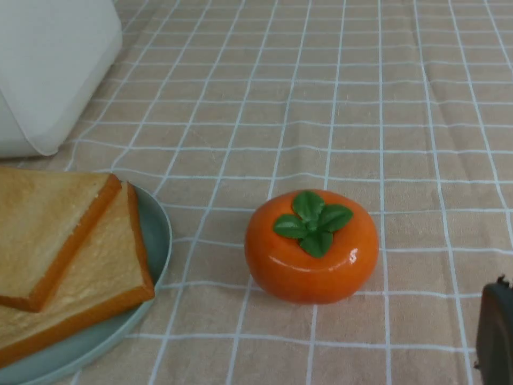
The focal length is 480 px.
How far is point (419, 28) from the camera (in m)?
0.627
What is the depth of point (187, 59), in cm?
60.3
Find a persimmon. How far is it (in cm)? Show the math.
Location: (312, 244)
Endpoints: (245, 247), (378, 247)
Size in pixels = 378 - 245 = 133 px
Actual size ≈ 8.6 cm
Distance = focal length × actual size / size in pixels = 480 × 8.6 / 133 = 31.0 cm
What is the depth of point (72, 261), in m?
0.330
